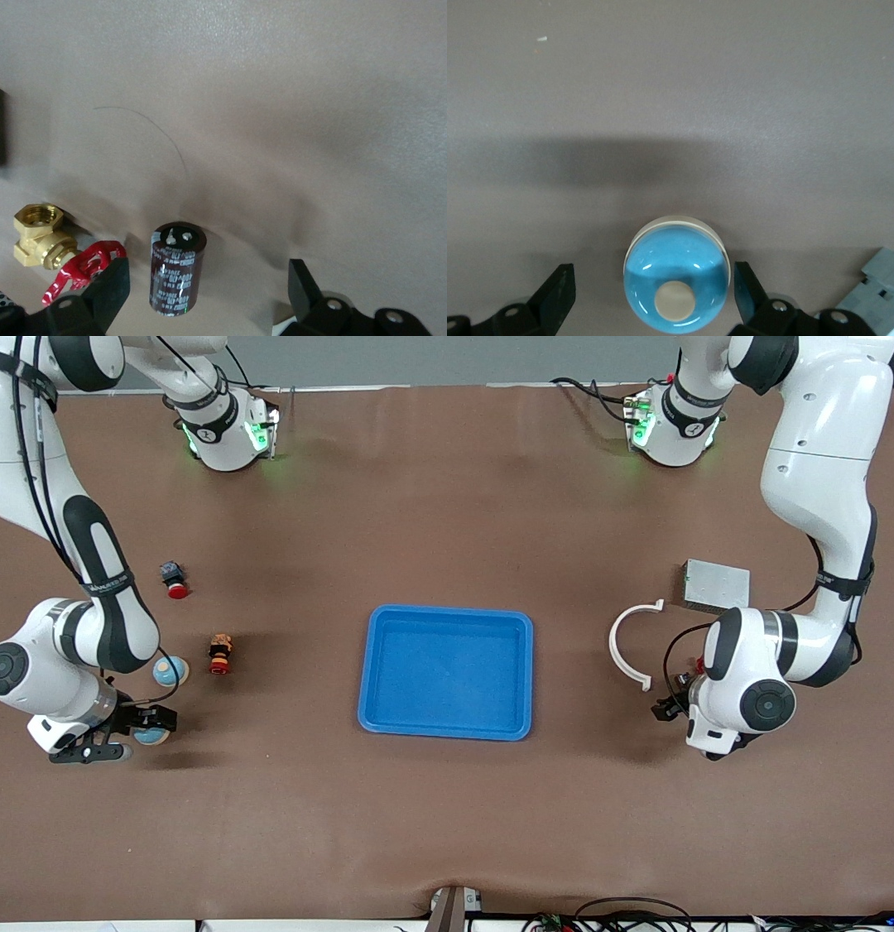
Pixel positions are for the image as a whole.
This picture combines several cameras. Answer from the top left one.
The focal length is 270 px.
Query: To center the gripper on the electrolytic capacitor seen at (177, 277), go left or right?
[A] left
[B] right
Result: A
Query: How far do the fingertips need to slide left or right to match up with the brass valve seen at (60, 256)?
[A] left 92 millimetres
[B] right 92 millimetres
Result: A
